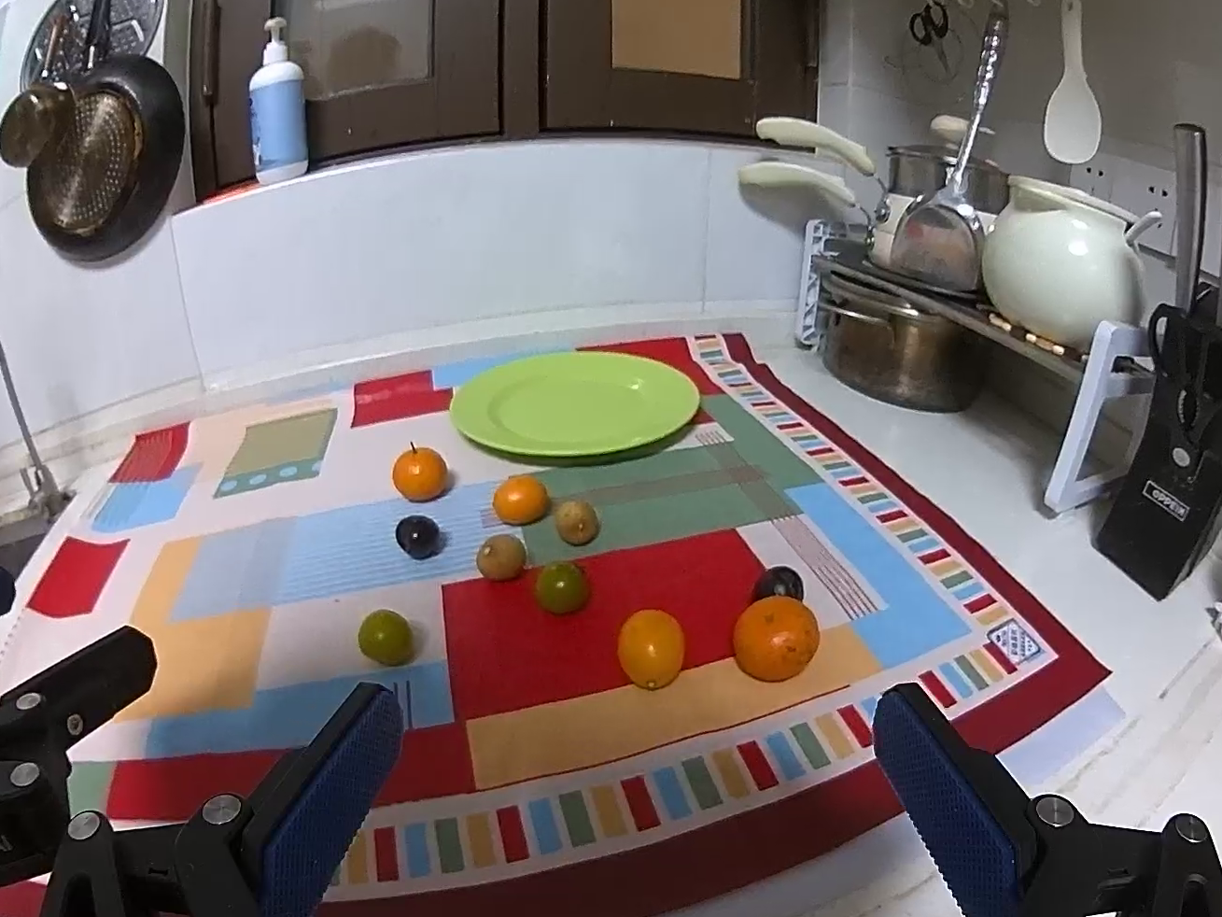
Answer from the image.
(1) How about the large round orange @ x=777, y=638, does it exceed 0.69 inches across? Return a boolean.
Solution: true
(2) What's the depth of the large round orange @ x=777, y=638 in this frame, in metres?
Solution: About 0.251 metres.
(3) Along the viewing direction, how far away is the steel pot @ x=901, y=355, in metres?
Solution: Depth: 0.515 metres.
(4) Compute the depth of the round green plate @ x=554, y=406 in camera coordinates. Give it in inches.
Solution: 20.0 inches, roughly.
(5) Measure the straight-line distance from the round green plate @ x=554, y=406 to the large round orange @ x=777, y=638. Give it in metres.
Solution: They're about 0.330 metres apart.
